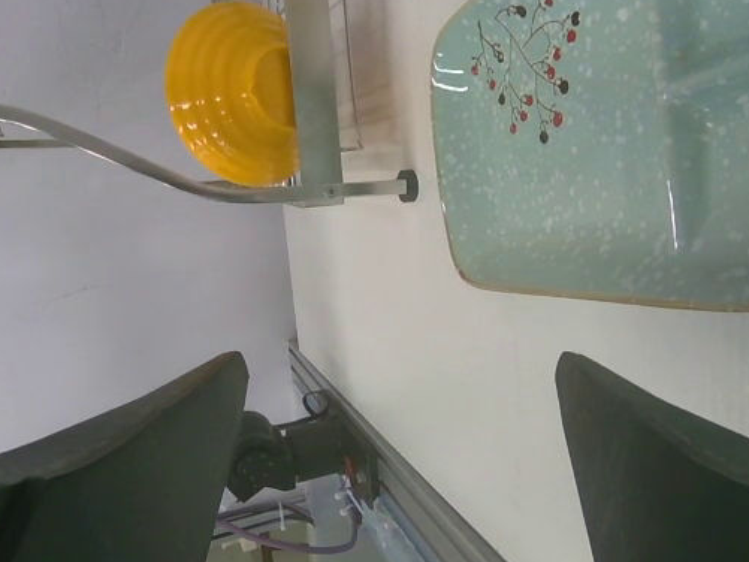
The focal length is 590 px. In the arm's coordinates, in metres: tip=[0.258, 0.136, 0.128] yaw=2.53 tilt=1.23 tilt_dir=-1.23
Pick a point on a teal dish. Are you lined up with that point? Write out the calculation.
Teal dish: pixel (670, 126)
Going straight down, the gripper lands at: (674, 315)
Offset right in the picture ≈ -0.024 m
Offset up in the picture ≈ 0.058 m
Picture right, in the arm's axes = (cos(yaw), sin(yaw)) = (cos(2.53), sin(2.53)) = (-0.819, 0.574)
Picture up, in the arm's axes = (-sin(yaw), cos(yaw)) = (-0.574, -0.819)
Move = offset right × picture right + offset up × picture up = -0.024 × (-0.819, 0.574) + 0.058 × (-0.574, -0.819) = (-0.014, -0.061) m
New position = tip + move = (0.258, 0.136) + (-0.014, -0.061) = (0.244, 0.075) m
Length of the move = √((-0.014)² + (-0.061)²) = 0.063 m
Lined up (within 0.02 m)? 0.063 ≥ 0.02, so no
